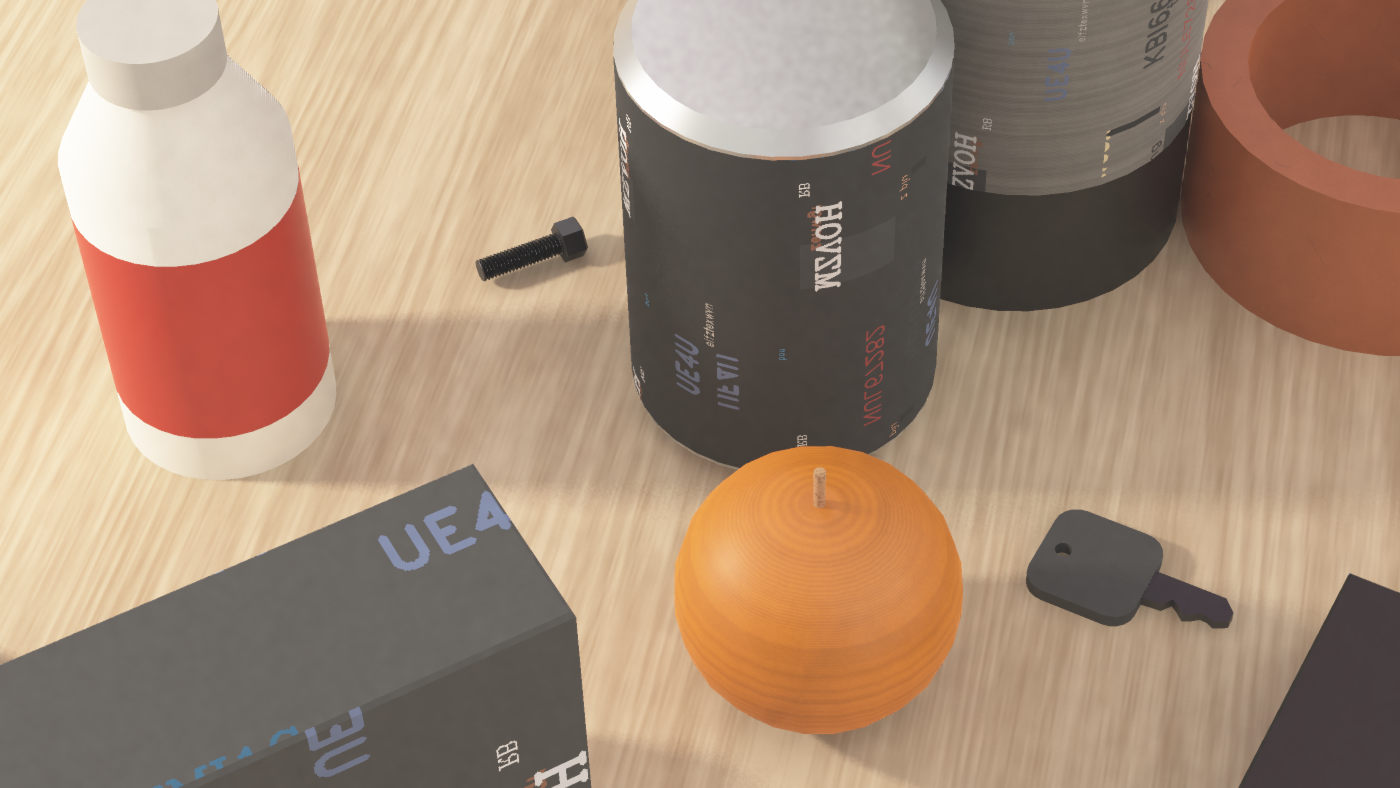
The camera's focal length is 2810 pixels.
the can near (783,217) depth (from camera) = 23.5 inches
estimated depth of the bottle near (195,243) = 24.0 inches
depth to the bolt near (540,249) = 27.9 inches
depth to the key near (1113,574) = 25.1 inches
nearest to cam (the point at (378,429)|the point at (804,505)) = the point at (804,505)
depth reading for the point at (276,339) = 25.3 inches
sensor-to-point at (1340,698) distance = 22.9 inches
